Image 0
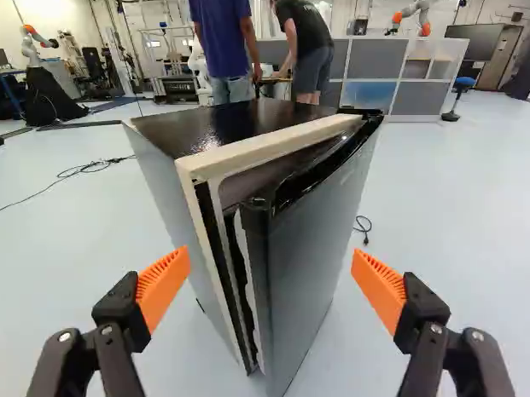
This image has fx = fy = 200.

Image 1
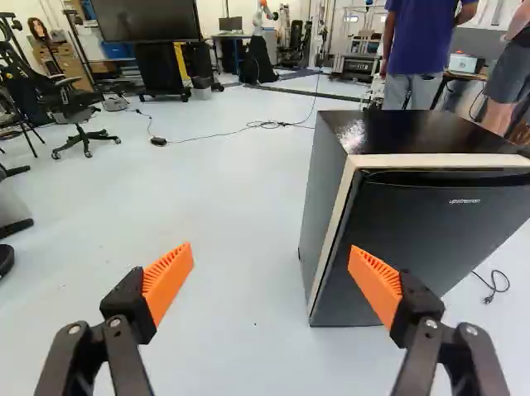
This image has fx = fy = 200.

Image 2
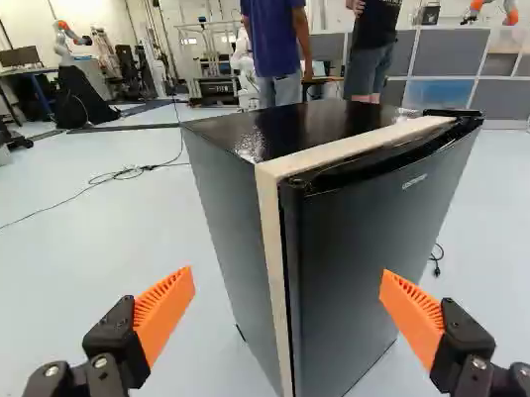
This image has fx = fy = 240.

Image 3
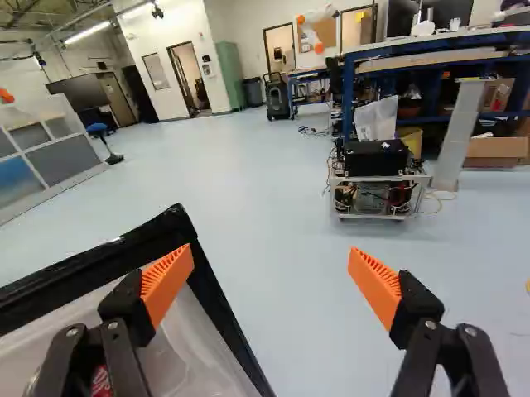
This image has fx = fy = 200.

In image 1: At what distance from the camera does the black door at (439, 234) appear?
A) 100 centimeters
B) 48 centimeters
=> B
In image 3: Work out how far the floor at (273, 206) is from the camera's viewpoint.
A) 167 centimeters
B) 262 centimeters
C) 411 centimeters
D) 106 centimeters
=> A
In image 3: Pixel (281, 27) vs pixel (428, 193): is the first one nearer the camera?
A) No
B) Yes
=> A
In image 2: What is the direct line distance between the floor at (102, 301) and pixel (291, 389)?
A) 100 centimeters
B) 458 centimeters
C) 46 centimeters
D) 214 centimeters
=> A
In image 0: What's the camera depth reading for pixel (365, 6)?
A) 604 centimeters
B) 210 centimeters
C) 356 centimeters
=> A
